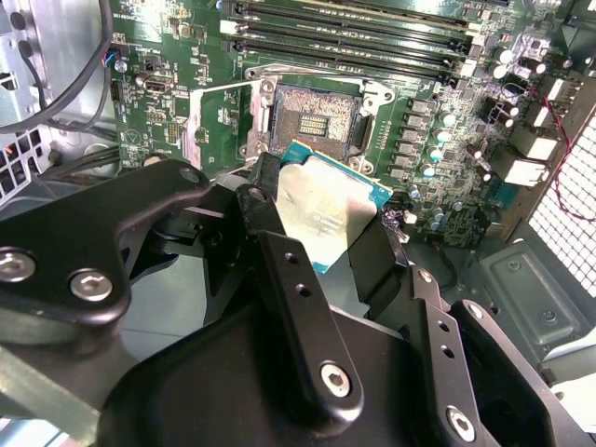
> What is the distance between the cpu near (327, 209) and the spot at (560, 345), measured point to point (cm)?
16.0 centimetres
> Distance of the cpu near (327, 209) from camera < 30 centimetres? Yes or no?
Yes
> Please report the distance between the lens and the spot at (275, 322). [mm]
74 millimetres
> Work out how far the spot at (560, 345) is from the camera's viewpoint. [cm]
19.8 centimetres
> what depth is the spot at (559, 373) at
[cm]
19.4 centimetres
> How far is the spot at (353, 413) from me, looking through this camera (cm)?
6.0 centimetres
